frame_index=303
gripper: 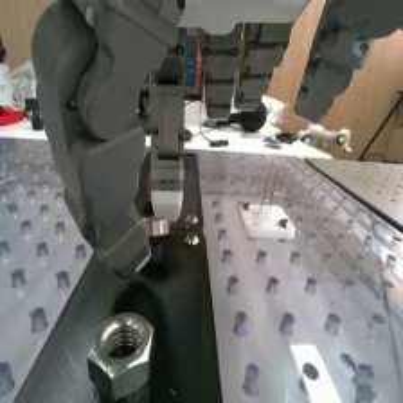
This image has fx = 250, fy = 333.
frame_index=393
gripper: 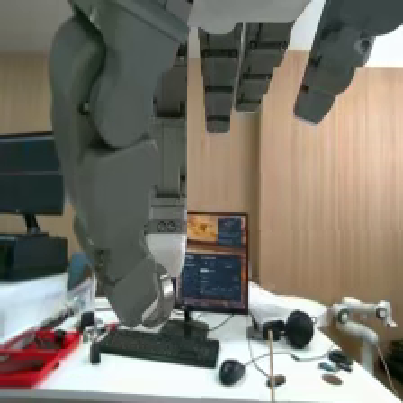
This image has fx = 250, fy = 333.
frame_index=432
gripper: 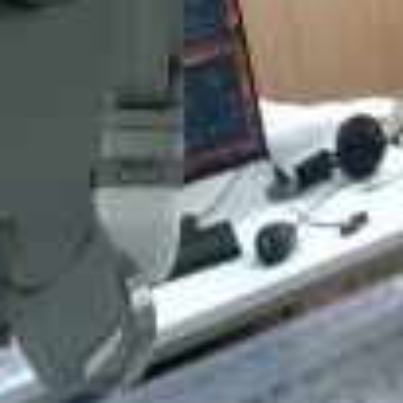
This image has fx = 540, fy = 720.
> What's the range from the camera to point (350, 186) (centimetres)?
107.6 centimetres
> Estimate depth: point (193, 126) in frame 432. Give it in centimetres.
108.1 centimetres
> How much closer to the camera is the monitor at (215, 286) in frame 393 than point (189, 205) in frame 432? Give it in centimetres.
24.6 centimetres
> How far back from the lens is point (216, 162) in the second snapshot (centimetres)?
266.2 centimetres
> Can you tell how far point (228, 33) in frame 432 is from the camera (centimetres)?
108.4 centimetres
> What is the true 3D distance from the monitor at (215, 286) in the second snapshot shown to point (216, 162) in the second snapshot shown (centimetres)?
174.7 centimetres
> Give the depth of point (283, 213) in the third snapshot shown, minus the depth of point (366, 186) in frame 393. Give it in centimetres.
-150.0 centimetres
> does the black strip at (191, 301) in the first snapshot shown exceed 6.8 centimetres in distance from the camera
yes
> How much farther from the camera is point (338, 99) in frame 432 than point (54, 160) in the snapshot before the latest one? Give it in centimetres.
149.7 centimetres
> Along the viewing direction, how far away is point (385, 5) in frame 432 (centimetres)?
271.3 centimetres
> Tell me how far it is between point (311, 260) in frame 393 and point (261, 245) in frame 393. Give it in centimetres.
51.2 centimetres
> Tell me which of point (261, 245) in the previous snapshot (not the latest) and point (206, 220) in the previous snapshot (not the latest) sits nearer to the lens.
point (206, 220) in the previous snapshot (not the latest)
